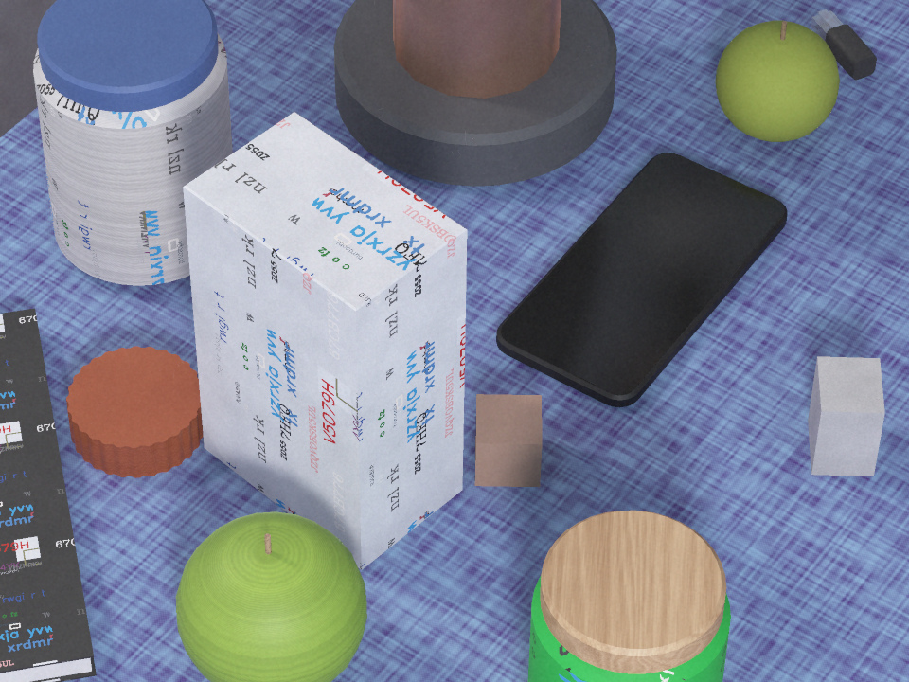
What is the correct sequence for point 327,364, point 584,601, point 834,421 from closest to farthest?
1. point 584,601
2. point 327,364
3. point 834,421

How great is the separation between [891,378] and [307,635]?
12.93 inches

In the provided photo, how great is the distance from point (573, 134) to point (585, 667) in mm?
384

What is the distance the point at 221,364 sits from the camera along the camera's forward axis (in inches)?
49.30

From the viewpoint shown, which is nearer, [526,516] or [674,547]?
[674,547]

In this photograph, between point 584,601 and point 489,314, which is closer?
point 584,601

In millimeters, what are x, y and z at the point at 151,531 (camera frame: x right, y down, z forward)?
(-132, 83, 1277)

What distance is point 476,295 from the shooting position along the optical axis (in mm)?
1377

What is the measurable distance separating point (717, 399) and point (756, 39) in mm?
196

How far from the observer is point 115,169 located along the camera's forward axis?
1.316m

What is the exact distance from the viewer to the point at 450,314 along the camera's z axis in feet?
3.941

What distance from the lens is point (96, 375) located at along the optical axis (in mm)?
1312

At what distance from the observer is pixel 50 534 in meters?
1.258

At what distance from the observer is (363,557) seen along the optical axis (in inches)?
49.51

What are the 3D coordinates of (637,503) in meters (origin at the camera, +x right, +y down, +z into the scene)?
(0.081, 0.072, 1.291)

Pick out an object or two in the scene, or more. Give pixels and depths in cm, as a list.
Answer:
- cap (135, 411): 129.7 cm
- cube (508, 440): 127.7 cm

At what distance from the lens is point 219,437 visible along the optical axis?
1.292 metres

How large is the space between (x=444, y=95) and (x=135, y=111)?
186mm
